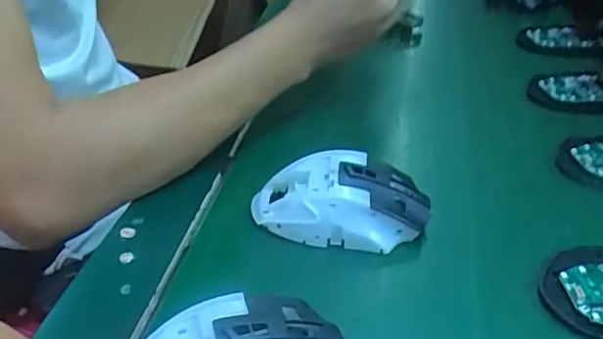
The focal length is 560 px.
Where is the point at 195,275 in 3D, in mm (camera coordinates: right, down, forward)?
(-68, 68, 356)

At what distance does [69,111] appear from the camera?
0.368 metres

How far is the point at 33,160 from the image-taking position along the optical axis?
342 millimetres

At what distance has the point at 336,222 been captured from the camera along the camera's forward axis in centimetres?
35.2

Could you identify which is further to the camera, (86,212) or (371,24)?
(371,24)

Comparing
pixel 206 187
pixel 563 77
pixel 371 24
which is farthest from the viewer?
pixel 563 77

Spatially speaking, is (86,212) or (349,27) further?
(349,27)

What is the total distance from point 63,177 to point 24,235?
2.31 inches

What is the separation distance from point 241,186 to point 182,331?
0.500 feet

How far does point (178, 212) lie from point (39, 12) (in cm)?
24.7

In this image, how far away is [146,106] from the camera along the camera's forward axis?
0.385 m

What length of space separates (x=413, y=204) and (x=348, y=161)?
0.169ft

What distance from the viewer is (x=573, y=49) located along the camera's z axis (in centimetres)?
60.5

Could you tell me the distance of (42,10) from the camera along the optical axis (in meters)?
0.491

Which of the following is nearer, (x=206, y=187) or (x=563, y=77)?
(x=206, y=187)

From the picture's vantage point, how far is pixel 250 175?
41.7cm

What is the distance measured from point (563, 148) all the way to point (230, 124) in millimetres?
268

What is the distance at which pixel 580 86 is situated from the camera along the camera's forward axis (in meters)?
0.519

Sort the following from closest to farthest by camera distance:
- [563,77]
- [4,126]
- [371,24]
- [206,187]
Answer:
[4,126]
[206,187]
[371,24]
[563,77]

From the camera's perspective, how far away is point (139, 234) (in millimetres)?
370

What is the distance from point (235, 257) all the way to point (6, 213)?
0.488 feet

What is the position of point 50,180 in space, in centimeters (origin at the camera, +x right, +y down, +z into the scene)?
(-15.5, 0.7, 34.4)

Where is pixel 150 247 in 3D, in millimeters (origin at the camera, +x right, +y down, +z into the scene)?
(-97, 50, 358)
